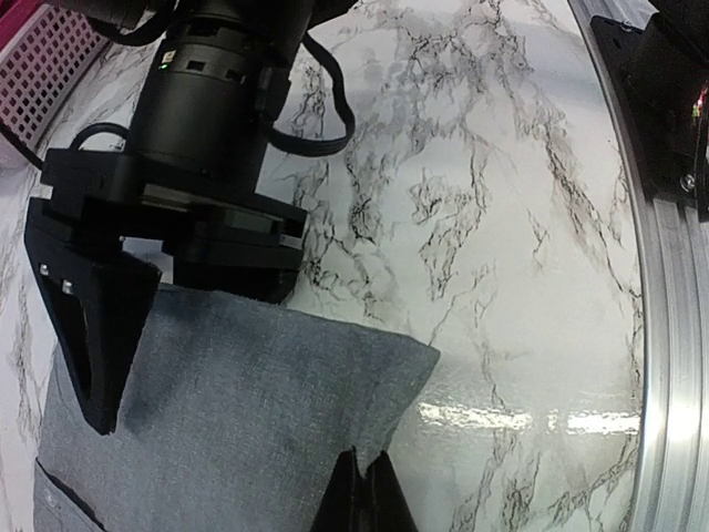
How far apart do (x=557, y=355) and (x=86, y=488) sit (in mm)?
281

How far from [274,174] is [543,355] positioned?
0.587 feet

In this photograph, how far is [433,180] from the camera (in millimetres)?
202

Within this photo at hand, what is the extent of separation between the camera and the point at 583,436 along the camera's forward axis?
0.491 ft

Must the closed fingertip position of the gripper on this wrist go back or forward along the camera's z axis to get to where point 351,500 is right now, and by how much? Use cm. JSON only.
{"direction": "back", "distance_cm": 2.4}

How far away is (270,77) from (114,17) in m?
0.06

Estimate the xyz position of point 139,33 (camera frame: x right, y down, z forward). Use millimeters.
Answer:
(-84, -90, 103)

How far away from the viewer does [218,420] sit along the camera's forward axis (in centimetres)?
15.0

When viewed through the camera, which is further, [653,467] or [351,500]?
[653,467]

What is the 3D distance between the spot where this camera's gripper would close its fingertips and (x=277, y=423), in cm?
6.4

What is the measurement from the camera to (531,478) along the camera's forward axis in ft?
0.48

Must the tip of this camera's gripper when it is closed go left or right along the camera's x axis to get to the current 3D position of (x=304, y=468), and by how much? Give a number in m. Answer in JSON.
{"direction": "left", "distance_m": 0.025}

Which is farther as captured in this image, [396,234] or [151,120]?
[396,234]

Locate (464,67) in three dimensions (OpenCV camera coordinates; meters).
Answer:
(0.073, -0.146, 0.230)

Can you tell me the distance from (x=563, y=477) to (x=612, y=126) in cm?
22.2

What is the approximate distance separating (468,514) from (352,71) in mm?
277

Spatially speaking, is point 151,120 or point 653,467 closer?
point 151,120

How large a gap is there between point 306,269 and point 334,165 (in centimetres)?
6.5

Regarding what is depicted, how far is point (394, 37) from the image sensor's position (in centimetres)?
24.8

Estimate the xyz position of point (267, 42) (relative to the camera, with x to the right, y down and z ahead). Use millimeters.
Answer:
(-33, -82, 113)

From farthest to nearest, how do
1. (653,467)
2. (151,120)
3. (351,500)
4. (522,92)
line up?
(522,92) > (653,467) > (151,120) > (351,500)

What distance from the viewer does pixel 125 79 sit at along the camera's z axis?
27.5 centimetres

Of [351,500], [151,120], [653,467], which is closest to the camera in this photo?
[351,500]

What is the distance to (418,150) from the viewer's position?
20.9 cm

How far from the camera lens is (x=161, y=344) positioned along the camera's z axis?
0.17m

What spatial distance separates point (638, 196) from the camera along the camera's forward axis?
0.19 meters

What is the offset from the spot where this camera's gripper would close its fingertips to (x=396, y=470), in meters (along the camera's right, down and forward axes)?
(0.015, 0.038, 0.063)
